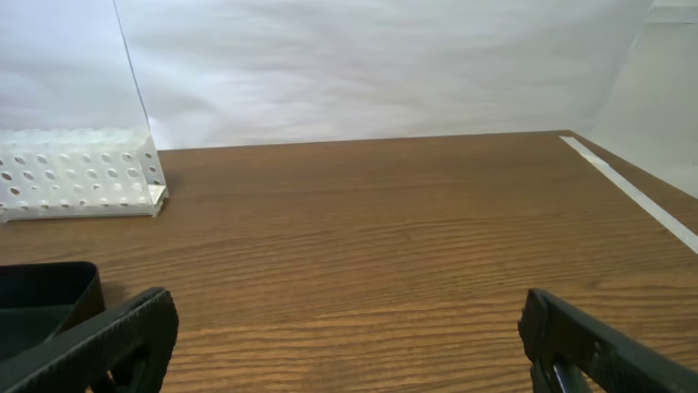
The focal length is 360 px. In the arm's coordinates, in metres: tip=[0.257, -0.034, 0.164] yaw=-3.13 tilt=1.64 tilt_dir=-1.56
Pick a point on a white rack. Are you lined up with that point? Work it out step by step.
White rack: at (76, 173)
Going straight down, the gripper lands: below the image
Offset right in the image ≈ -0.330 m
Offset up in the image ≈ 0.273 m
Image right, in the arm's axes = (cos(yaw), sin(yaw)) = (cos(-3.13), sin(-3.13)) = (-1.000, -0.012)
Image up, in the arm's axes = (-sin(yaw), cos(yaw)) = (0.012, -1.000)
Move = offset right * image right + offset up * image up = -0.330 * (-1.000, -0.012) + 0.273 * (0.012, -1.000) = (0.333, -0.269) m
Goal = tip + move = (0.257, -0.034) + (0.333, -0.269) = (0.590, -0.303) m
Distance to move = sqrt(0.333^2 + (-0.269)^2) = 0.428 m
Lined up (within 0.02 m)? 0.428 >= 0.02, so no
